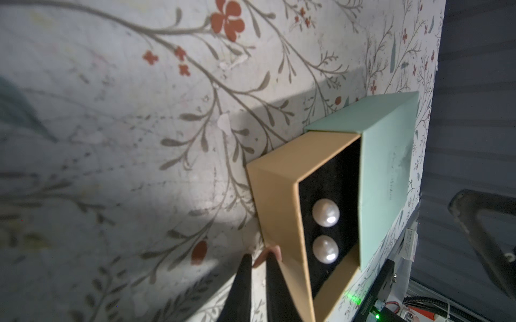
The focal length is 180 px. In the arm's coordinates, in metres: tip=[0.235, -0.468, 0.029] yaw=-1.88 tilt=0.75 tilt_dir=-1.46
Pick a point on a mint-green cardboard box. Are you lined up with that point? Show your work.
Mint-green cardboard box: at (380, 116)
Spot straight below the gripper: (254, 260)
Gap right in the picture: about 0.064 m
Gap up in the picture: about 0.071 m
Picture right, in the arm's axes = (cos(yaw), sin(yaw)) = (cos(-1.88), sin(-1.88)) = (-0.304, -0.953)
Picture up, in the arm's axes = (-sin(yaw), cos(yaw)) = (0.953, -0.304)
Move = gap right * picture right + gap up * picture up = 0.064 * (-0.304, -0.953) + 0.071 * (0.953, -0.304) = (0.048, -0.083) m
New position = tip + move = (0.235, -0.468) + (0.048, -0.083) = (0.283, -0.551) m
Distance to move = sqrt(0.048^2 + (-0.083)^2) = 0.096 m
Lined up (within 0.02 m)? 0.096 >= 0.02, so no
